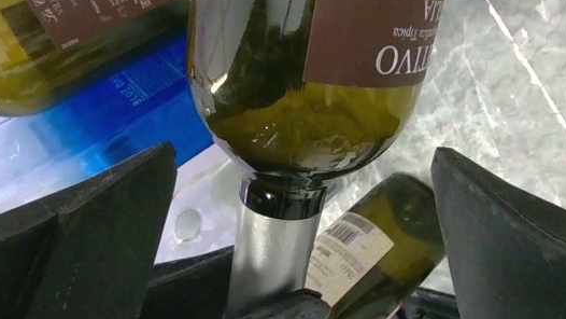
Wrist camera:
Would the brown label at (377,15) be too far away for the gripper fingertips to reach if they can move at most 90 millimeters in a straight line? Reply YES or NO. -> NO.
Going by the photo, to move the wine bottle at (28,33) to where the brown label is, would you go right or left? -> Right.
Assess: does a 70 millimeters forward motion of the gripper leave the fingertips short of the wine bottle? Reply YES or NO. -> YES.
